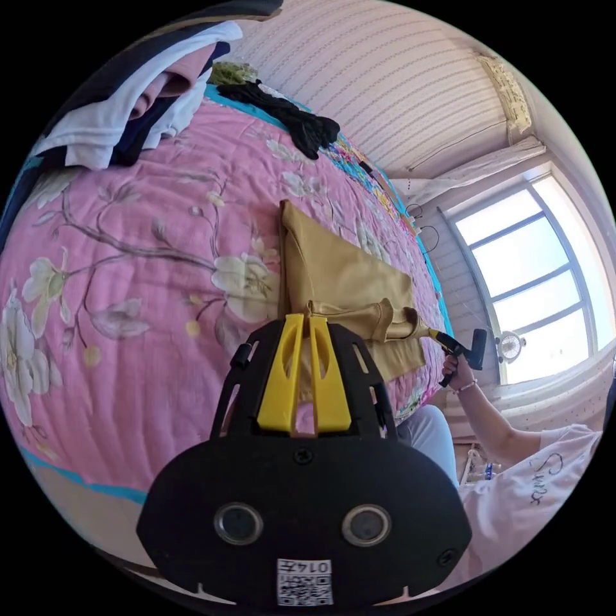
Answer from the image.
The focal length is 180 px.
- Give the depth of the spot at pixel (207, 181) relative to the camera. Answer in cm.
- Depth: 21.3 centimeters.
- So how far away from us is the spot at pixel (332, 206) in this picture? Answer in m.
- 0.483 meters from the camera.
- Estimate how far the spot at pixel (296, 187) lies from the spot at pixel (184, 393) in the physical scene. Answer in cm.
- approx 47.8 centimeters
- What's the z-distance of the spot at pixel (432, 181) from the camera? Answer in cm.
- Roughly 166.2 centimeters.
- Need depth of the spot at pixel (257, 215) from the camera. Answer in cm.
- 26.8 centimeters, roughly.
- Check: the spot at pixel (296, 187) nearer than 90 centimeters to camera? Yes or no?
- yes
